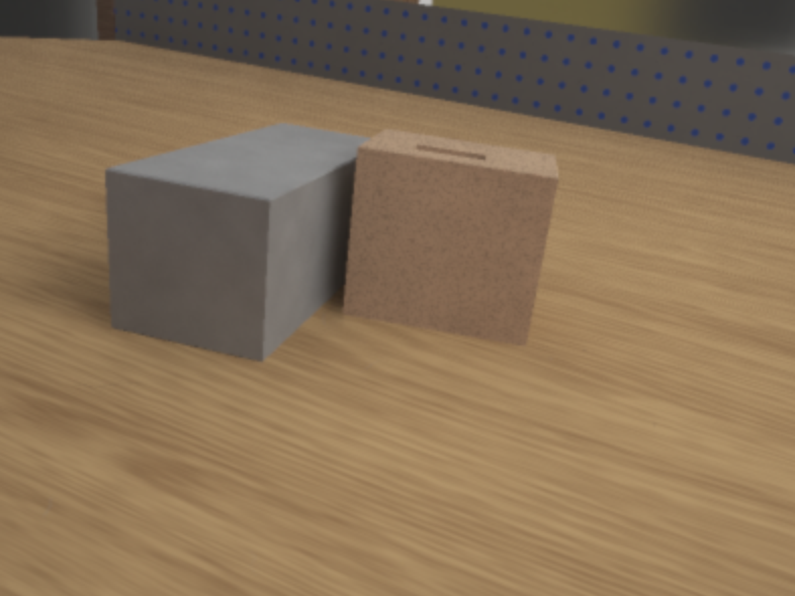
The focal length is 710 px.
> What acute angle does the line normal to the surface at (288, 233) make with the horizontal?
0°
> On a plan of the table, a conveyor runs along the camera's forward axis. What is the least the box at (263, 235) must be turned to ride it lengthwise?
13°
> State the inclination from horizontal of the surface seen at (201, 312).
90°
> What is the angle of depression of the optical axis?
22°
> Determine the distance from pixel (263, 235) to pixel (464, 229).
4 in
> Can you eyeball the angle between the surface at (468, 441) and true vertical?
90°
